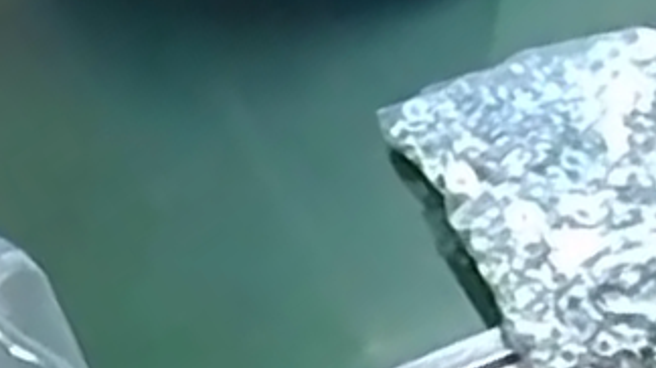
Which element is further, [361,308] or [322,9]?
[322,9]

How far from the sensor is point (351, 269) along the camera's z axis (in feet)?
2.27

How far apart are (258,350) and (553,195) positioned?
173mm

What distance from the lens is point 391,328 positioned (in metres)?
0.66

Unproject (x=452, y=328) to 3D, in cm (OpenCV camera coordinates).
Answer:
(6.3, 7.4, 65.1)

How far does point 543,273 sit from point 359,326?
0.340 ft

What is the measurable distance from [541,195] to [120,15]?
13.74 inches

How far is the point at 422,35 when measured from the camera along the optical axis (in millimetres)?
835

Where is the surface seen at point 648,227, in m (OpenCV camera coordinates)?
(0.160, 0.022, 0.629)

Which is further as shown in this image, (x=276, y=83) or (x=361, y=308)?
(x=276, y=83)

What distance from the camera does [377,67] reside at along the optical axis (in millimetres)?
815

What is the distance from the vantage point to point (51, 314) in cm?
62.6

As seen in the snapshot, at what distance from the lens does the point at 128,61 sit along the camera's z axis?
82.7cm

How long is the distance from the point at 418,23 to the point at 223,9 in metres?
0.13

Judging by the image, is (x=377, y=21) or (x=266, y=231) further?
(x=377, y=21)

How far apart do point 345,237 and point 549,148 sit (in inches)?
4.83

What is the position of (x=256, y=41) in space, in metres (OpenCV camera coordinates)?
(-0.047, -0.094, 0.838)

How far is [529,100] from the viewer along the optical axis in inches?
28.49

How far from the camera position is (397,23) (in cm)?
84.8

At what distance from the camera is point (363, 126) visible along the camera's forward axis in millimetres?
775

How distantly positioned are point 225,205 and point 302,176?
4.8 cm
